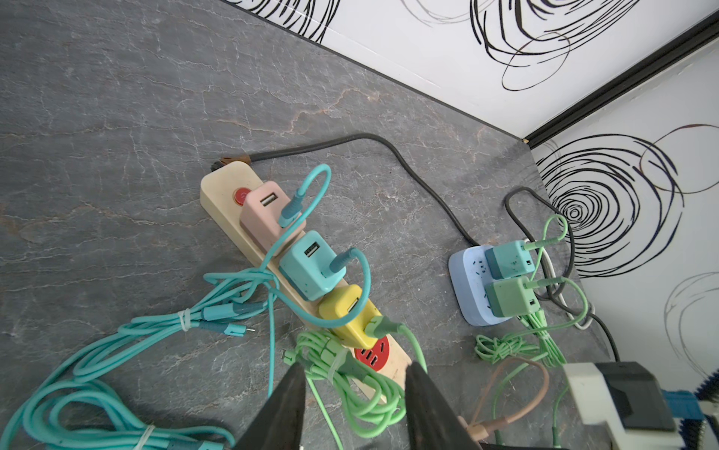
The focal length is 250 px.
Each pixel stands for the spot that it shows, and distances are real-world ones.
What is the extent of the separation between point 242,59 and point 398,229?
27.6cm

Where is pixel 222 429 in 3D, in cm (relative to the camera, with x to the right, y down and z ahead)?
(-9.6, 13.5, 17.9)

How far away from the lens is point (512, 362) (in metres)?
0.358

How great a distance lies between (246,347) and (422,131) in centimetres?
40.3

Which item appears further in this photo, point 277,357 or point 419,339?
point 419,339

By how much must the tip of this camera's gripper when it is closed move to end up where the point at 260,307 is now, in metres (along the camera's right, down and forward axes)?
(-0.075, 0.008, 0.101)

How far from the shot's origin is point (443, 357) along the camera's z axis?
303 millimetres

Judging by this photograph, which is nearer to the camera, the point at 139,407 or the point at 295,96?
the point at 139,407

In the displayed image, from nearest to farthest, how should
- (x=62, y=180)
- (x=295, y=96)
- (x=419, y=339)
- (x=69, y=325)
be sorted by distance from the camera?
(x=69, y=325), (x=62, y=180), (x=419, y=339), (x=295, y=96)

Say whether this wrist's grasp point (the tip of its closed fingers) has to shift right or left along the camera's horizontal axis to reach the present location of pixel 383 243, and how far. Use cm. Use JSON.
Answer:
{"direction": "right", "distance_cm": 3.4}

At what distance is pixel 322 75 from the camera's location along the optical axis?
36.5cm

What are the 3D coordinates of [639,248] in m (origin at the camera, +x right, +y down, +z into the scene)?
(0.590, 0.041, 0.522)

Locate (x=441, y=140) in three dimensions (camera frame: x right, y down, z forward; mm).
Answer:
(157, -150, 464)

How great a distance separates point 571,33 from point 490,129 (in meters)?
0.192

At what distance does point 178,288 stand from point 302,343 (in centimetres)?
10.6

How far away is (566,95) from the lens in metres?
0.589

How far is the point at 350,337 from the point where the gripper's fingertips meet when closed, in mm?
86

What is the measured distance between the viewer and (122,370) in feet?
0.554

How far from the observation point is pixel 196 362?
189 millimetres

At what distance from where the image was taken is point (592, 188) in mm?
596

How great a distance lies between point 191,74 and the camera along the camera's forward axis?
0.871 feet

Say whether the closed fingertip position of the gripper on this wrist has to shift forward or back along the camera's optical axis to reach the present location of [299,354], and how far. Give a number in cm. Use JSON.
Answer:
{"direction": "forward", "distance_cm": 10.2}

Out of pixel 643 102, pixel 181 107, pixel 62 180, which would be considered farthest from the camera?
pixel 643 102

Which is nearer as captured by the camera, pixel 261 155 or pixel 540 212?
pixel 261 155

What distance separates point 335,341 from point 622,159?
29.15 inches

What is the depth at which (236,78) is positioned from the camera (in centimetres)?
29.1

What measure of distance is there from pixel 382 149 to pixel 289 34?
0.203 meters
